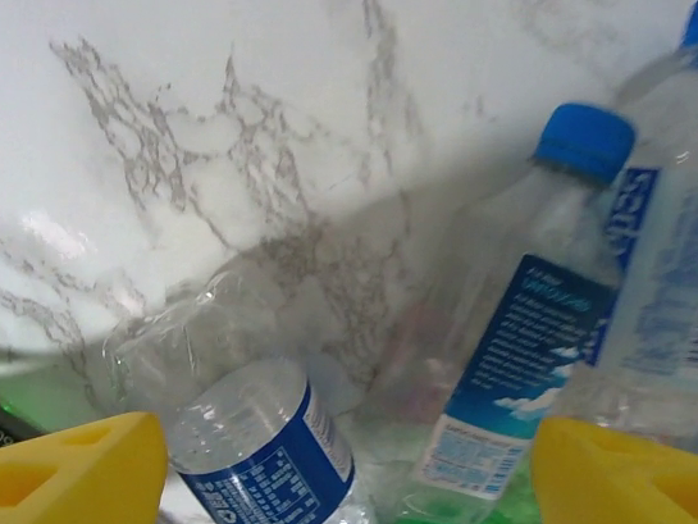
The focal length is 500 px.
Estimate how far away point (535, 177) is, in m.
0.18
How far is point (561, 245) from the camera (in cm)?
16.3
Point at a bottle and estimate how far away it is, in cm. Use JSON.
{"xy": [258, 447], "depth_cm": 15.7}
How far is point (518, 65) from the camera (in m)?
0.20
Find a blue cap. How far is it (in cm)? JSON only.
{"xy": [584, 137], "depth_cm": 16.9}
